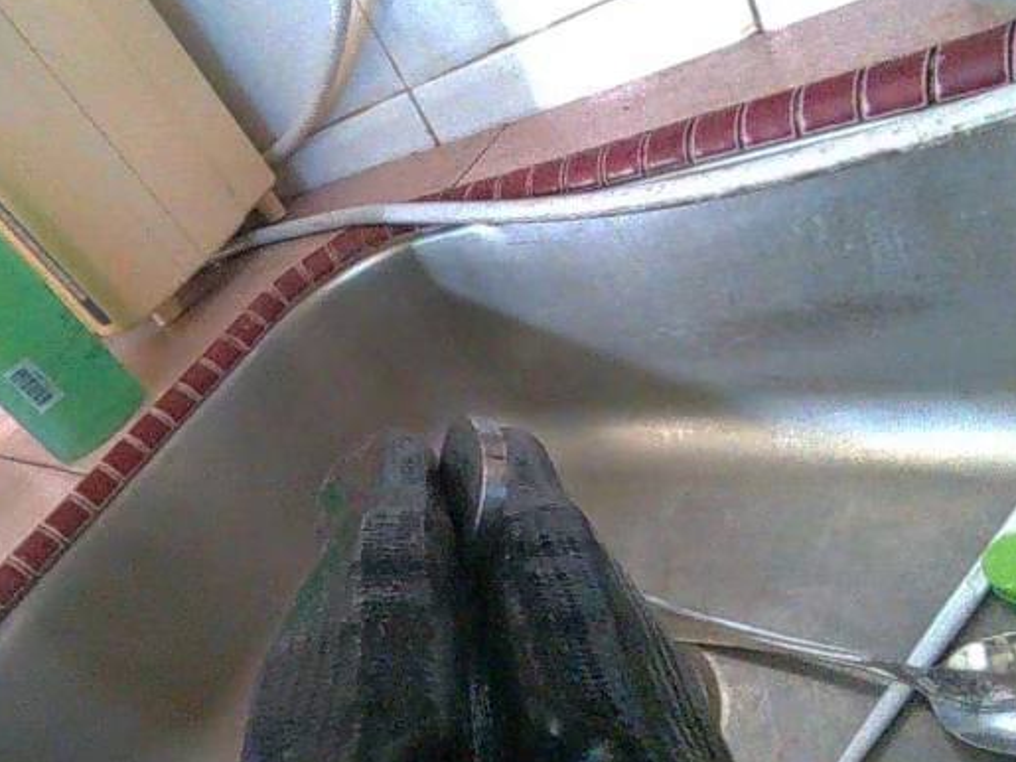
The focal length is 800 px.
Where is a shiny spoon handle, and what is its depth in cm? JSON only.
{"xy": [711, 630], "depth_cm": 31.9}
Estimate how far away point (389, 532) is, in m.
0.073
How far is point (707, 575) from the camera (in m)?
0.338
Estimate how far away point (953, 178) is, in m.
0.228
